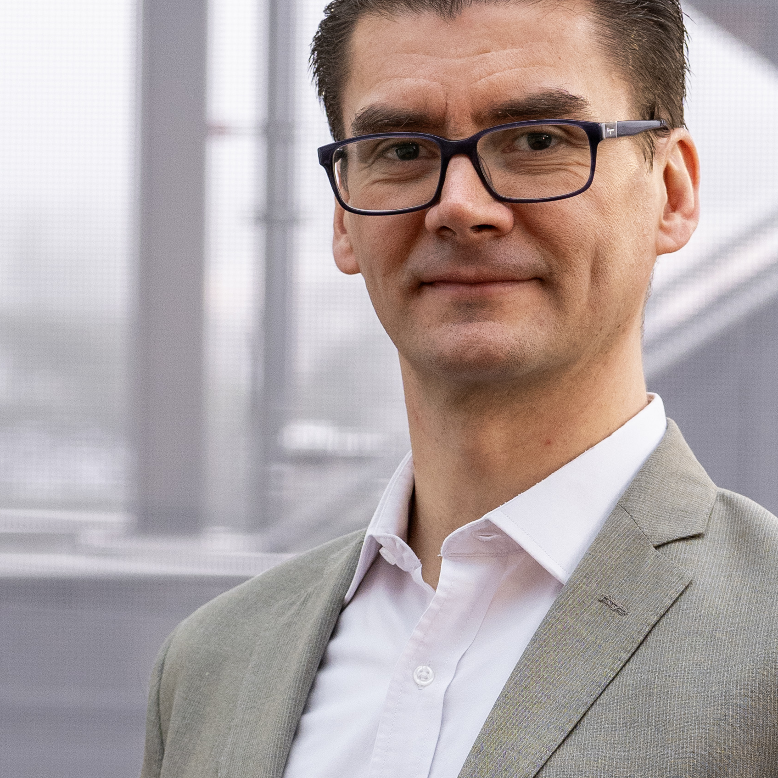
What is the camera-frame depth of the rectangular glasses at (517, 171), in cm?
306.6
